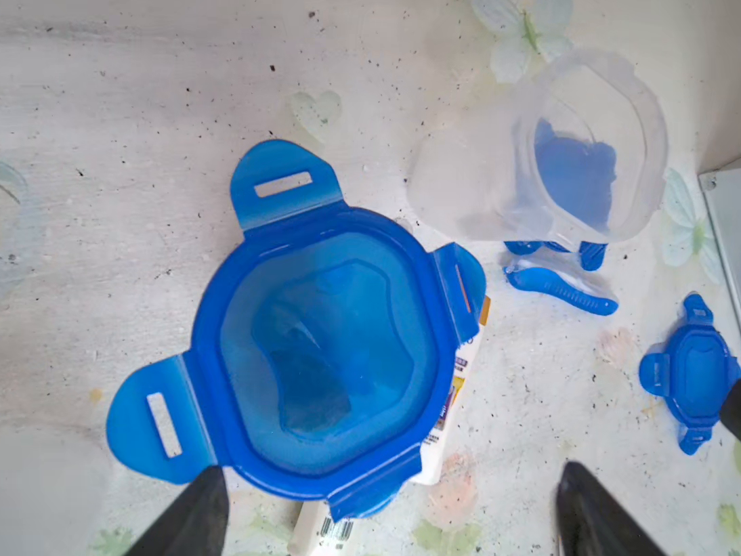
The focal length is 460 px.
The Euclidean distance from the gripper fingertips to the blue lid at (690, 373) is forty centimetres.
